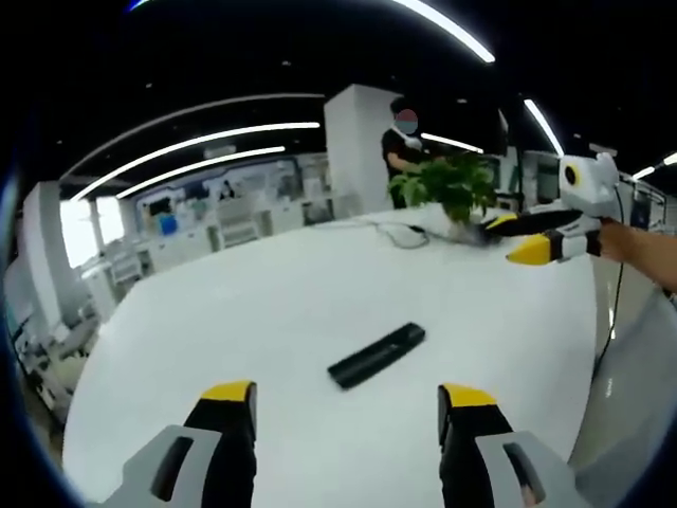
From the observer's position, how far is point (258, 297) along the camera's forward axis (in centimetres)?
47.5

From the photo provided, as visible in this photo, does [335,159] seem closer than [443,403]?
No

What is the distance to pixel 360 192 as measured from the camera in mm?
2957

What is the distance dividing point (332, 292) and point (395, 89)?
359.9 centimetres

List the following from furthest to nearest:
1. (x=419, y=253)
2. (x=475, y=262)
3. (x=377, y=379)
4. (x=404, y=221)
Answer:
(x=404, y=221)
(x=419, y=253)
(x=475, y=262)
(x=377, y=379)

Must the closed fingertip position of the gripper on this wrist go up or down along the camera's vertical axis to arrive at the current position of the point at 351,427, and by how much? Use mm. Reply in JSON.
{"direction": "down", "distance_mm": 112}

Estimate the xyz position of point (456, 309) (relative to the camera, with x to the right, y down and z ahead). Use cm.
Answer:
(19.2, 6.6, 37.2)

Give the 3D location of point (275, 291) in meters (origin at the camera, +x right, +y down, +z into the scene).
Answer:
(-0.173, 0.042, 0.500)

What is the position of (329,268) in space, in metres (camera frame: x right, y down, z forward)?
(-0.056, -0.013, 0.598)

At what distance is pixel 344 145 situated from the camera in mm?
2913

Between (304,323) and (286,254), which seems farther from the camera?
(286,254)

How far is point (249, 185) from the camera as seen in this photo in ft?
11.35

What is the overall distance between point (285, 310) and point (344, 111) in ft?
10.78

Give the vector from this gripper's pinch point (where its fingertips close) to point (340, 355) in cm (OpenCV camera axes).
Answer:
(-1.2, 6.5, 17.9)

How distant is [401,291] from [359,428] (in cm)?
30.0

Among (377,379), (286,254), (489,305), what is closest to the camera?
(377,379)

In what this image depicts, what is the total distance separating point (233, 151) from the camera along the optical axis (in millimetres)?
3197

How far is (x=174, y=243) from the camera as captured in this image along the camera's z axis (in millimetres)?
1937

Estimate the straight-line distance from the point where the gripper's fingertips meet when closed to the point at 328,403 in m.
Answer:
0.15

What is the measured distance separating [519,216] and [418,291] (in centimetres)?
26.2

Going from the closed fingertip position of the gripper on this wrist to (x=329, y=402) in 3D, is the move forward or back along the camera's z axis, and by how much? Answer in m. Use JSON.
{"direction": "forward", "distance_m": 0.105}

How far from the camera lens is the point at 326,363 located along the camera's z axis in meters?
0.29

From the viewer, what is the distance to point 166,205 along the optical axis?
9.511 feet

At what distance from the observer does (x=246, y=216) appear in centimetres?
235.9

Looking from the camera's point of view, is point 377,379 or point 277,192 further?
point 277,192

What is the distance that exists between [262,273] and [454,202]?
2.050ft

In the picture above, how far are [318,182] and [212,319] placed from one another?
3.48 metres
